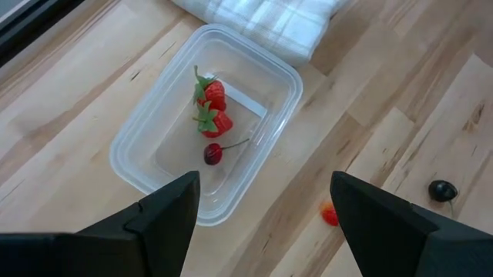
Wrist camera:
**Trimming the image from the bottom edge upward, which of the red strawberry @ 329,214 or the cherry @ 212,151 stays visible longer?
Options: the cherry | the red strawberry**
the cherry

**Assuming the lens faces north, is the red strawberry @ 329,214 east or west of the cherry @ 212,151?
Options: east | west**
east

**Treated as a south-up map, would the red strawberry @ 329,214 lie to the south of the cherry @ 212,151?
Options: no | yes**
no

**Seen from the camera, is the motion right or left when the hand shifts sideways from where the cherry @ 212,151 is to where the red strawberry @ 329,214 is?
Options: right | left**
right

